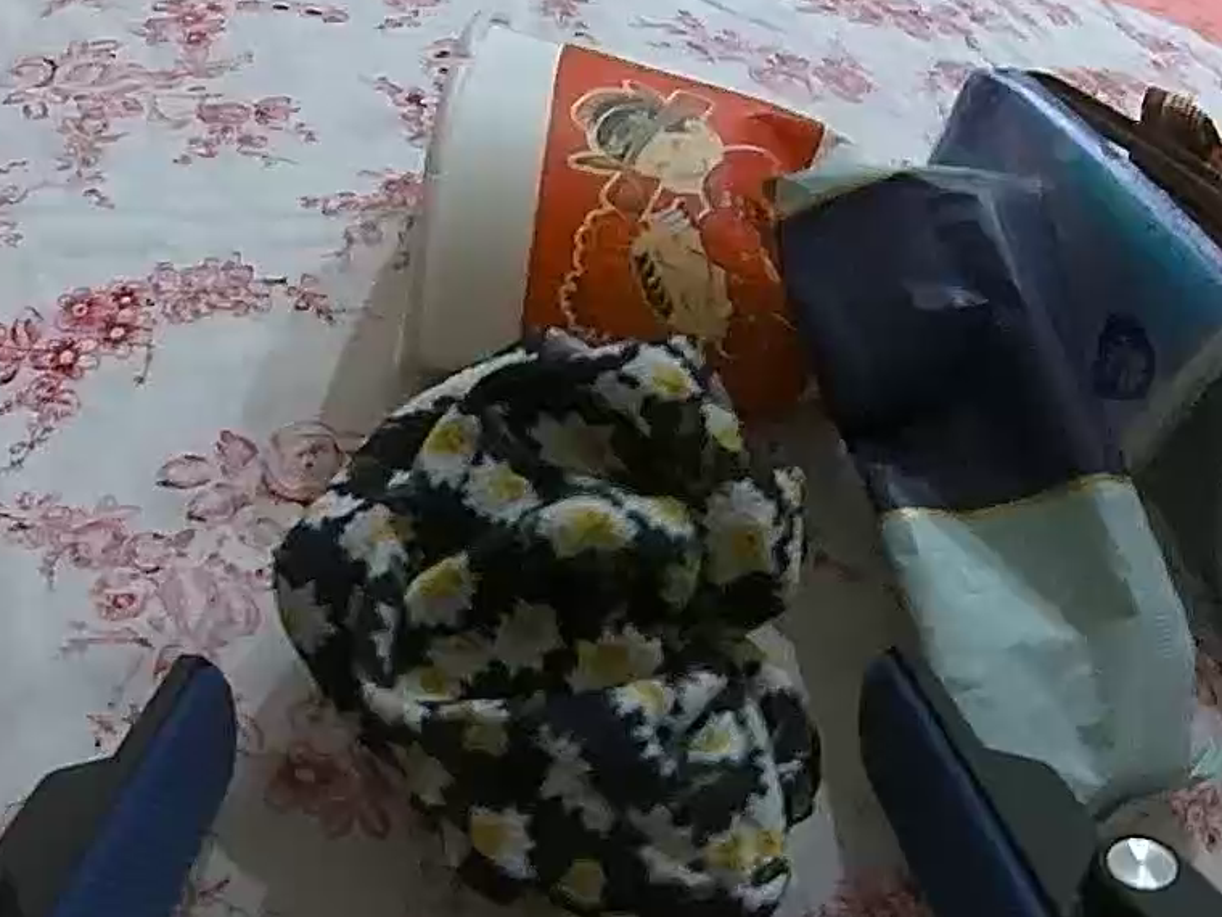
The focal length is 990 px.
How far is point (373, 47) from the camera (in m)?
0.243
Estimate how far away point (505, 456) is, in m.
0.108
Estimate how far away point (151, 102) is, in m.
0.217
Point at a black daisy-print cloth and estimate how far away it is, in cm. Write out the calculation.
Pixel: (558, 628)
Opposite edges: (410, 800), (802, 494)
Size in the image = √((802 − 410)² + (800 − 494)²) = 497 px
Physical size ≈ 5.4 cm
Distance = focal length × physical size / size in the image = 990 × 5.4 / 497 = 10.8 cm
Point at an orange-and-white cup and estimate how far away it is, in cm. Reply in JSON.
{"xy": [623, 209], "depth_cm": 15.0}
